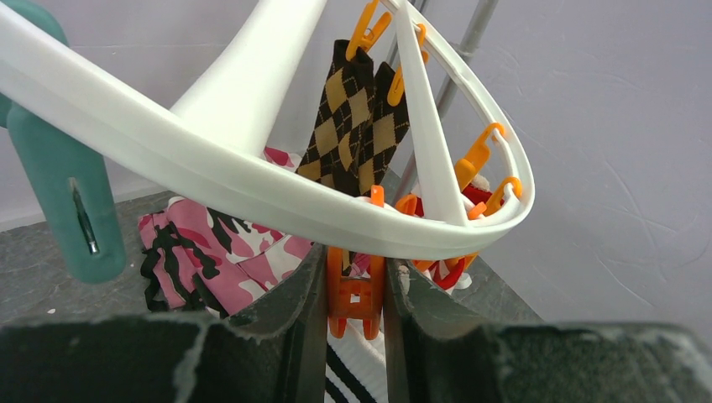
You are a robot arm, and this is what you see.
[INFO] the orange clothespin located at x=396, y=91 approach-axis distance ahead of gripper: 235 millimetres
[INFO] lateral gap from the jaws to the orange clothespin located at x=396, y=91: 39 millimetres to the right
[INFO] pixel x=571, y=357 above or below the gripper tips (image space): below
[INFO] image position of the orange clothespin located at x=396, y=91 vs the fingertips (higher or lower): higher
